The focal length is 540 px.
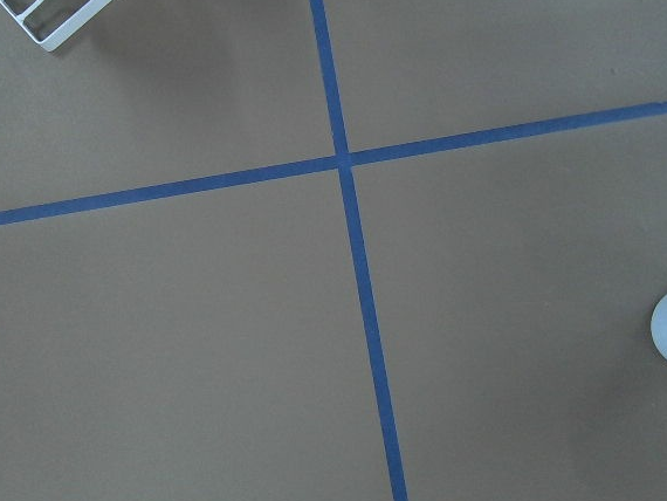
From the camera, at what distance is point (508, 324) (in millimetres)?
392

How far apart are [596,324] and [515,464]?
4.51 inches

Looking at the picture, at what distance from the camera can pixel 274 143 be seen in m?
0.40

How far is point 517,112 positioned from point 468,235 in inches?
3.82

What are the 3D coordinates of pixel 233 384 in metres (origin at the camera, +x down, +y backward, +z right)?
(0.097, -0.391, -0.072)

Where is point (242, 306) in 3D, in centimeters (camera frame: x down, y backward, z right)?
(4.0, -39.4, -6.6)

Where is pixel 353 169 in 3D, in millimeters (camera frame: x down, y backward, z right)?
(-60, -399, 15)

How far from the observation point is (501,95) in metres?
0.40

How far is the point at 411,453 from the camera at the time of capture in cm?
38.9

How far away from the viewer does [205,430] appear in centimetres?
39.0

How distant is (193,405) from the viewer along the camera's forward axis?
391 millimetres

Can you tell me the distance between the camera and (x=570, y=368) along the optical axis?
1.280 ft

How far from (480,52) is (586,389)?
255 mm

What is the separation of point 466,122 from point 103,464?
1.185 feet

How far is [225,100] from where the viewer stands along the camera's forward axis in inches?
15.83

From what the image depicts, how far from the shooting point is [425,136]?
399mm

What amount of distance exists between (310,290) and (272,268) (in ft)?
0.11

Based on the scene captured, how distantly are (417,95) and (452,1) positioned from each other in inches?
2.97
